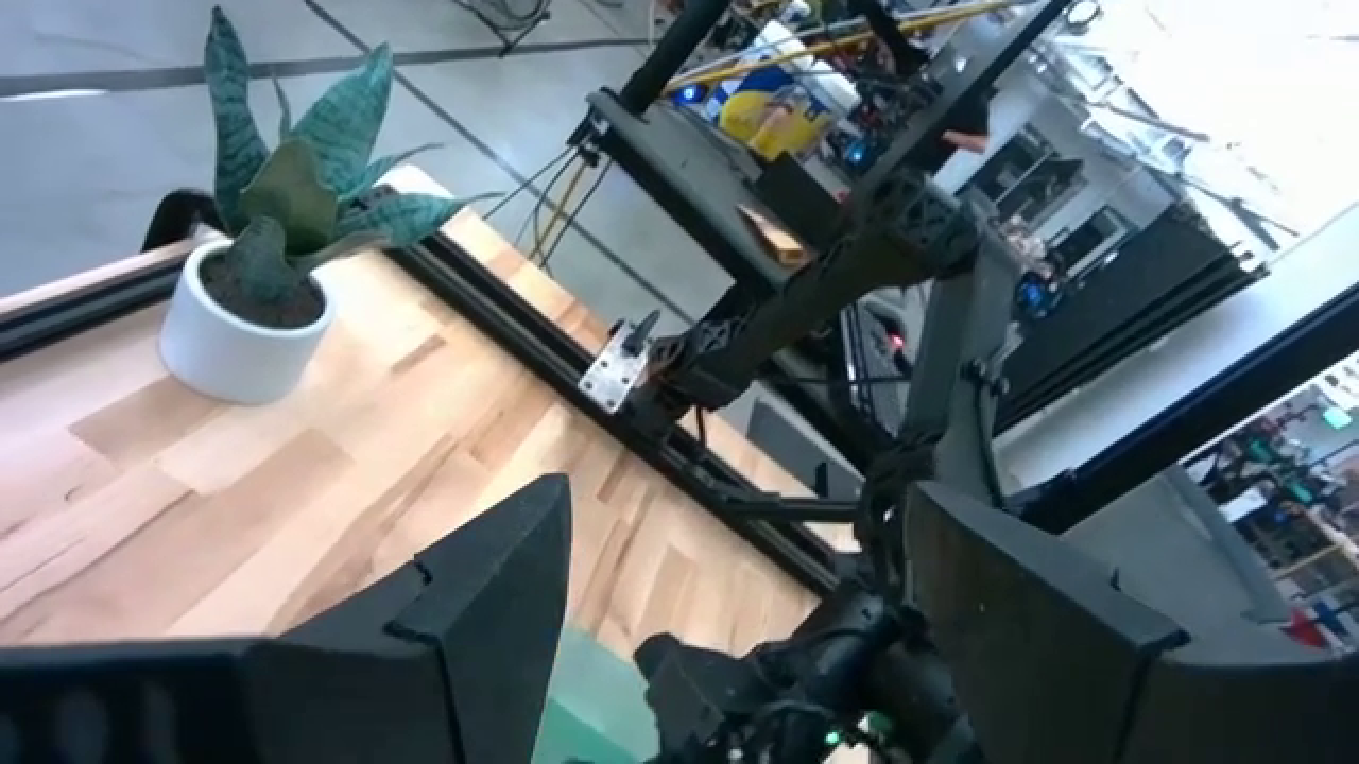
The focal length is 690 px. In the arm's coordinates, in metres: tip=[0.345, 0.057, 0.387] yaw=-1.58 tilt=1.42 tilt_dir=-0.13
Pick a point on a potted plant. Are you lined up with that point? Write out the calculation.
Potted plant: pixel (304, 213)
Spot straight below the gripper: below the picture
Error right in the picture ≈ -0.164 m
Error up in the picture ≈ 0.327 m
Picture right, in the arm's axes = (cos(yaw), sin(yaw)) = (cos(-1.58), sin(-1.58)) = (-0.009, -1.000)
Picture up, in the arm's axes = (-sin(yaw), cos(yaw)) = (1.000, -0.009)
Move = error right * picture right + error up * picture up = -0.164 * (-0.009, -1.000) + 0.327 * (1.000, -0.009) = (0.328, 0.161) m
Goal = tip + move = (0.345, 0.057) + (0.328, 0.161) = (0.673, 0.218) m
Distance to move = sqrt(0.328^2 + 0.161^2) = 0.365 m
Lined up (within 0.02 m)? 0.365 >= 0.02, so no
